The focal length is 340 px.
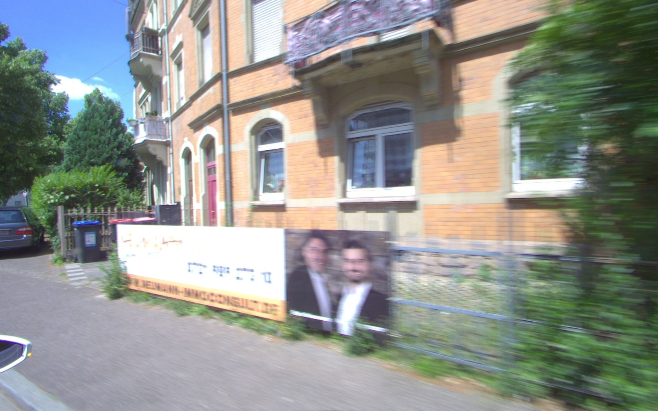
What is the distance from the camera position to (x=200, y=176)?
10837 mm

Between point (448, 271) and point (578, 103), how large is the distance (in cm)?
454

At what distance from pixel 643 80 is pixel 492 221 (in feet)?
13.4

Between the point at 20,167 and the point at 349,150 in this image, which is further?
the point at 20,167

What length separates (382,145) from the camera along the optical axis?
7.08 metres

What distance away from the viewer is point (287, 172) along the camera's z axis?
8.21 metres

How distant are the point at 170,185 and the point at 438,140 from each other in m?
11.5

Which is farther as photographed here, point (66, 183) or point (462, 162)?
point (66, 183)

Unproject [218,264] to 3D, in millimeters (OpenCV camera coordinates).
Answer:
(-1408, 651, 4286)

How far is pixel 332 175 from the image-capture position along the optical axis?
7.51 metres

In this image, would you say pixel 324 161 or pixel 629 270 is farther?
pixel 324 161

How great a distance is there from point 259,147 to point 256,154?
0.23 meters

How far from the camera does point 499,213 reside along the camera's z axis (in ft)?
18.7

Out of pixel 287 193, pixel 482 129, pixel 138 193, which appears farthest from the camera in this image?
pixel 138 193

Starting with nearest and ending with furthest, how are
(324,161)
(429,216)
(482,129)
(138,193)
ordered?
(482,129) → (429,216) → (324,161) → (138,193)

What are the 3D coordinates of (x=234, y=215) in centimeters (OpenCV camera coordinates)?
(-262, 11, 927)

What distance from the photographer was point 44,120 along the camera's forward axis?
60.9 feet

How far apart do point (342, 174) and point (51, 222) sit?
10843mm

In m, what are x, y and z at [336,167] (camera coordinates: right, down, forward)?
(0.16, -0.94, 7.47)

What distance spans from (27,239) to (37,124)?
11.4m

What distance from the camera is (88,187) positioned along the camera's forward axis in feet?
36.6

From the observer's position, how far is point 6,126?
17072 millimetres

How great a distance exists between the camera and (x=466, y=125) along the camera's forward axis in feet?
19.5
